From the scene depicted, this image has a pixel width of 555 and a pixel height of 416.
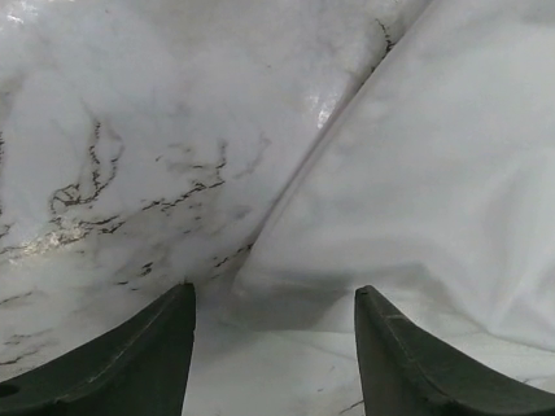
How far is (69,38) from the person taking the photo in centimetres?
12.1

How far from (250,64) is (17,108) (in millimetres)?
57

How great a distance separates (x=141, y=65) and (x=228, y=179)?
0.120 feet

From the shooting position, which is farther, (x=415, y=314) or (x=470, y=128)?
(x=415, y=314)

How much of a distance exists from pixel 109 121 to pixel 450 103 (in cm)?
9.3

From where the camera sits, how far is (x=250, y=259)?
151mm

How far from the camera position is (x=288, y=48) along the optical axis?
5.18 inches

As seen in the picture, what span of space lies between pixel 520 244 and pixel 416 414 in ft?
0.360

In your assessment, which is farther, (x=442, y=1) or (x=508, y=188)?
(x=508, y=188)

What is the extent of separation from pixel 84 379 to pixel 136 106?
0.072 m

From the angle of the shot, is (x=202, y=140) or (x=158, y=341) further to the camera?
(x=202, y=140)

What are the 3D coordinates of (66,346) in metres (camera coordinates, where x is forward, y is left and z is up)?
(0.150, 0.063, -0.041)

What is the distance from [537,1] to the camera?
13.8 centimetres

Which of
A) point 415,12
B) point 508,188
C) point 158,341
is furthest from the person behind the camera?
point 508,188

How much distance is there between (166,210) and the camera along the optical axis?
141 mm

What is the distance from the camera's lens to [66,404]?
6.8 centimetres

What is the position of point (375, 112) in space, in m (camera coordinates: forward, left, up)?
(0.141, -0.027, 0.026)

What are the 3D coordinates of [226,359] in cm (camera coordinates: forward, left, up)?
(16.4, 1.7, -4.9)

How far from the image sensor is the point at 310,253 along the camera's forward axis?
0.501ft

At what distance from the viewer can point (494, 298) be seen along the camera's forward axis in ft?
0.572

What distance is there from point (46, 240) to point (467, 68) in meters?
0.124

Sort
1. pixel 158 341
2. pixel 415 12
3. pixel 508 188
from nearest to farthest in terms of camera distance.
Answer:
pixel 158 341 → pixel 415 12 → pixel 508 188

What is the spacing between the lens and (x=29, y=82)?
12.3cm
